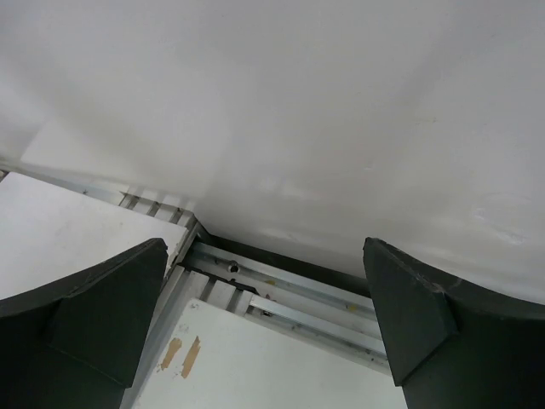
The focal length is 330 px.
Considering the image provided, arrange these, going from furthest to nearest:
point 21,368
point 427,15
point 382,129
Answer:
point 382,129
point 427,15
point 21,368

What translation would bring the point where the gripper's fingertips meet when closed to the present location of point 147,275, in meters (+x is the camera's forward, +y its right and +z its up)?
(-0.018, -0.045, -0.010)

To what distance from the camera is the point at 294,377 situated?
25.4cm

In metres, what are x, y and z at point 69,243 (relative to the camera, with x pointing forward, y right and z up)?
(0.345, -0.215, -0.035)

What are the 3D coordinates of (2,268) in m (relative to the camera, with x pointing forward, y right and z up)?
(0.341, -0.282, -0.061)

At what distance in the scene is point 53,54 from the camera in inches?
7.29

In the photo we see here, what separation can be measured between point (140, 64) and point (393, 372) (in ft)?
0.584

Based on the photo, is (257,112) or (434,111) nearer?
(434,111)

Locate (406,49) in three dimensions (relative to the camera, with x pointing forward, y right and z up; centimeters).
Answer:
(11.2, 4.4, 5.4)

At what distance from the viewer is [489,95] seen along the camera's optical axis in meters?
0.115

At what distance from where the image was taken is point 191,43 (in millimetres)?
143

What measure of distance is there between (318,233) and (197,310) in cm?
12.5

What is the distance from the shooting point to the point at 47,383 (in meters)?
0.075

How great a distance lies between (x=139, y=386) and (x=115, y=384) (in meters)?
0.193

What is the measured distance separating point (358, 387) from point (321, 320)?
6.0 cm

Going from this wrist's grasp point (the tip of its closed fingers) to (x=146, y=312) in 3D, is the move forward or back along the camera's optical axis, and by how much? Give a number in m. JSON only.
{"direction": "back", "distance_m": 0.019}

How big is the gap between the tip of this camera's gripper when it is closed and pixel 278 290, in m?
0.192

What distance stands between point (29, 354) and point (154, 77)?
0.144 metres

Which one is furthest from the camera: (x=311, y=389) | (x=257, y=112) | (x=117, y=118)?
(x=311, y=389)

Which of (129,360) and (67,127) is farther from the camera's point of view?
(67,127)

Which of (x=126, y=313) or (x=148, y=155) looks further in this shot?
(x=148, y=155)

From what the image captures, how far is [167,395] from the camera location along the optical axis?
259 mm

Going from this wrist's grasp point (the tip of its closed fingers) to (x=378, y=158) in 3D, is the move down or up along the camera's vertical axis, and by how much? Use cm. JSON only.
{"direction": "up", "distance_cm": 4.2}

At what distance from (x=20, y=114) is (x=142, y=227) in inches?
5.57

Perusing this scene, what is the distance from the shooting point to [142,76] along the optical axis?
0.175 m

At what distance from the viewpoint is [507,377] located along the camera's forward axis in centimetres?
6.1

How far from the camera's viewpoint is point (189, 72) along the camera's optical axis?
6.26 inches
